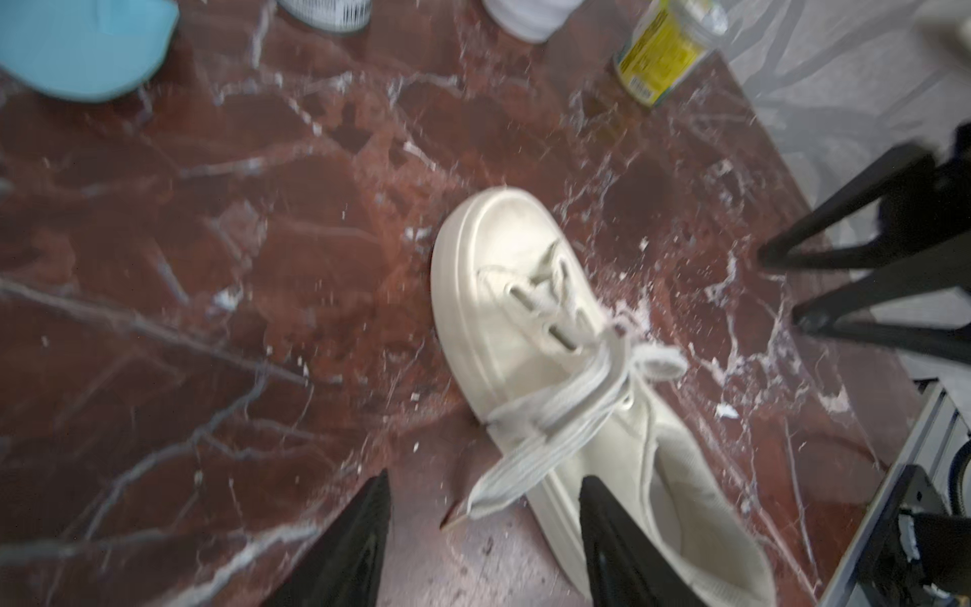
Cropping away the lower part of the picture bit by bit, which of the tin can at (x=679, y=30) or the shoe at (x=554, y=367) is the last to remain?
the tin can
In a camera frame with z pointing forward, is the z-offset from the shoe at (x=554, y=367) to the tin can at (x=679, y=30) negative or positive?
positive
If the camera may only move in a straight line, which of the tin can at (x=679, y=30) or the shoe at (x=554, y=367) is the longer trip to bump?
the tin can
